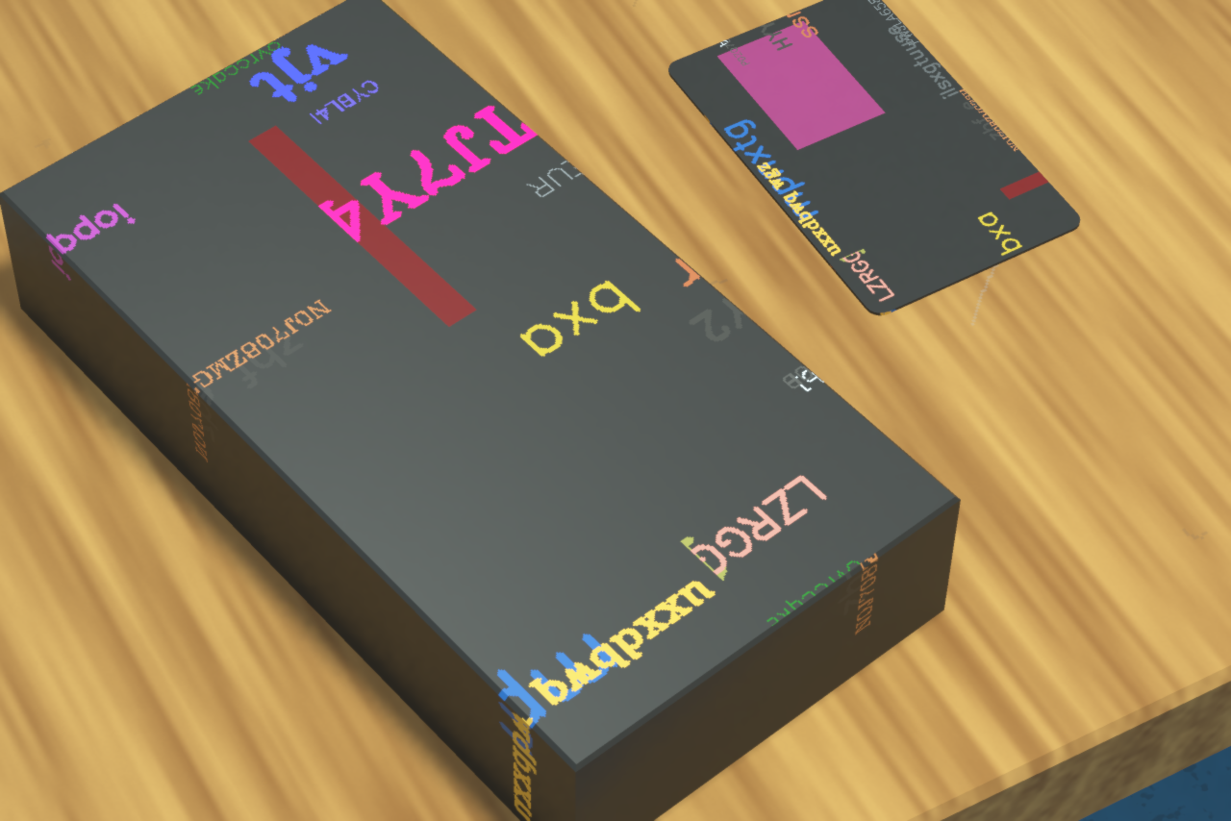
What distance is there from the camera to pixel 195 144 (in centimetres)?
65.7

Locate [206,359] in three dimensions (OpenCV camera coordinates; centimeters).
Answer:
(-7.8, -1.0, 62.1)

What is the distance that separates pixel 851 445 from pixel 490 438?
68mm

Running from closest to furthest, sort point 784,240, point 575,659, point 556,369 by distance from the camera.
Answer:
point 575,659, point 556,369, point 784,240

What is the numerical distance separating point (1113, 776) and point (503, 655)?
128mm

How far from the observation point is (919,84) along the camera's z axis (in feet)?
2.364

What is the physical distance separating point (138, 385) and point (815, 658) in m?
0.146

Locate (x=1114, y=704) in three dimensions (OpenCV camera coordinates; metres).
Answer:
(0.095, 0.056, 0.616)

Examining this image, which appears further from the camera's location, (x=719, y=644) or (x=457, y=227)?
(x=457, y=227)

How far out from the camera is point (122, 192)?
0.649m

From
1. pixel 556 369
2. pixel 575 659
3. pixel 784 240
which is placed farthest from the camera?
pixel 784 240

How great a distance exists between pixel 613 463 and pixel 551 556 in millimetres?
24

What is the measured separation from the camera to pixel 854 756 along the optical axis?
1.996 feet

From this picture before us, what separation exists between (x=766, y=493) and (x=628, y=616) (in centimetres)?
3.8

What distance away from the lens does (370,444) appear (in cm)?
60.8

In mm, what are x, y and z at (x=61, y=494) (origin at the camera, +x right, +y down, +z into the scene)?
(-110, 17, 646)

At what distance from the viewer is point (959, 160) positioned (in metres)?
0.706

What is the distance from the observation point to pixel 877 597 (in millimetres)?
604

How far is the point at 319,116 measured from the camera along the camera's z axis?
66.3cm

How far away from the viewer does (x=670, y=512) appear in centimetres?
59.9

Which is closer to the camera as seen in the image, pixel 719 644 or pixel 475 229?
pixel 719 644
